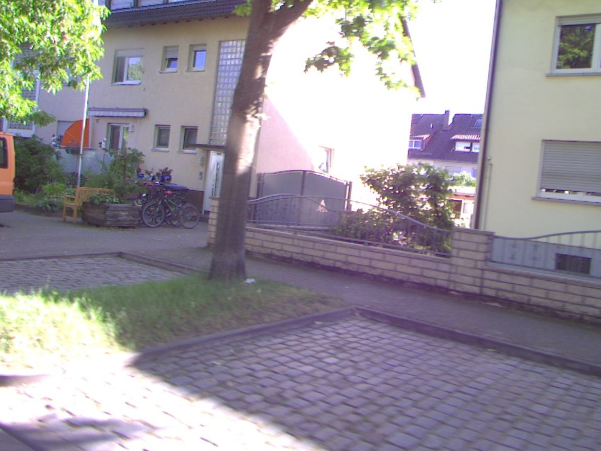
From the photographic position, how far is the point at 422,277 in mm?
9073

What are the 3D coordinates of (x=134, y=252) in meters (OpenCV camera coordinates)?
(-3.02, 0.47, 10.96)

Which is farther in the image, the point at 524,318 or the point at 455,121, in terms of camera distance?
the point at 455,121

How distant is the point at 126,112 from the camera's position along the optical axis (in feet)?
72.6

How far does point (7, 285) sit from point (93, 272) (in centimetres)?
153

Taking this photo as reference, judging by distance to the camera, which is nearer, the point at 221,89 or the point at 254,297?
the point at 254,297

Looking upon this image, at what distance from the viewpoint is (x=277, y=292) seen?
7222 millimetres

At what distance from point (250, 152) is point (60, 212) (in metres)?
10.7

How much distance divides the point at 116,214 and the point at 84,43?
3861 mm

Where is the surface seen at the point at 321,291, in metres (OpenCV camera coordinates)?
(0.33, 0.93, 8.31)

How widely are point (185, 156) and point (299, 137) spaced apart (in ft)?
13.2

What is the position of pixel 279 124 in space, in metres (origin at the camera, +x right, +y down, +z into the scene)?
(-0.66, -3.20, 18.87)

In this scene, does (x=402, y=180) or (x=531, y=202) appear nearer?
(x=531, y=202)

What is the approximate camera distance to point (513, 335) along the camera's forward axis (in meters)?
6.49

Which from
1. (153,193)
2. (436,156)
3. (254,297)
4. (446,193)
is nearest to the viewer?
(254,297)

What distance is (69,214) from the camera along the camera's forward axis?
16469mm

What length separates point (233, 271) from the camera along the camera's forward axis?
7264 millimetres

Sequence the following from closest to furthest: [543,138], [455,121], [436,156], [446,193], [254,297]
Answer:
[254,297] → [543,138] → [446,193] → [436,156] → [455,121]

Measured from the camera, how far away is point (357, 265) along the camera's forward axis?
9.84 meters

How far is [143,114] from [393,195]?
1102 cm

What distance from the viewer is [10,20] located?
566 inches

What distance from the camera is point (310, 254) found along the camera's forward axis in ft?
34.5

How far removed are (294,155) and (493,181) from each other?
26.7ft
